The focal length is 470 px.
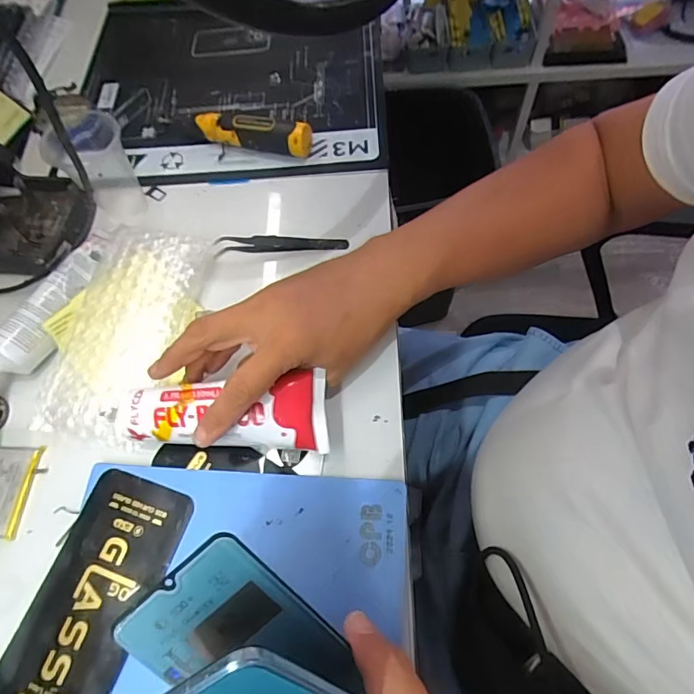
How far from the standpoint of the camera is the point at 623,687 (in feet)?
0.93

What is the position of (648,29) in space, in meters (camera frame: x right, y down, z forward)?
(0.787, -0.827, 1.231)

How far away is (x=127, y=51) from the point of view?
20.80 inches

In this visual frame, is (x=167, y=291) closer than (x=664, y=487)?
No

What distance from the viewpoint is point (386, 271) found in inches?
12.80

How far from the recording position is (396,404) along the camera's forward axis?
13.66 inches

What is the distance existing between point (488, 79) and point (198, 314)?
121.0 centimetres

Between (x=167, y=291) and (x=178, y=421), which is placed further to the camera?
(x=167, y=291)

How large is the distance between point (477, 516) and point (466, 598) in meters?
0.09

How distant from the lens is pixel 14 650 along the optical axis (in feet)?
0.95

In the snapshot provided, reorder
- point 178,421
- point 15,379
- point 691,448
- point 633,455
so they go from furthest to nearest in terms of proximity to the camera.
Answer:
point 15,379 > point 178,421 > point 633,455 > point 691,448

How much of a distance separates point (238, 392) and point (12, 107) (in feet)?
1.59

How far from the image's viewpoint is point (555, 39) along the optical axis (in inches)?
47.34

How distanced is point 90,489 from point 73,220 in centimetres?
24.0

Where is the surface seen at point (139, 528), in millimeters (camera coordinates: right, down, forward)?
(-139, 121, 315)

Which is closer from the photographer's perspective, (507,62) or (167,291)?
(167,291)

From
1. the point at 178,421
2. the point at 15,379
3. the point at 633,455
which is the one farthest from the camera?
the point at 15,379

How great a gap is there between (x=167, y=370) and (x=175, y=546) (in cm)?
11.5

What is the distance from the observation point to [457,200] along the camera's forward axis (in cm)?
35.2

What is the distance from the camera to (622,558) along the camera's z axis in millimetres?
275

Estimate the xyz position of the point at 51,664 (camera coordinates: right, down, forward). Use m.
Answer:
(-0.178, 0.191, 0.284)

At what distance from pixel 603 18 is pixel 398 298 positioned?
1.33m

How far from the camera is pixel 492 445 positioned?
1.250 ft
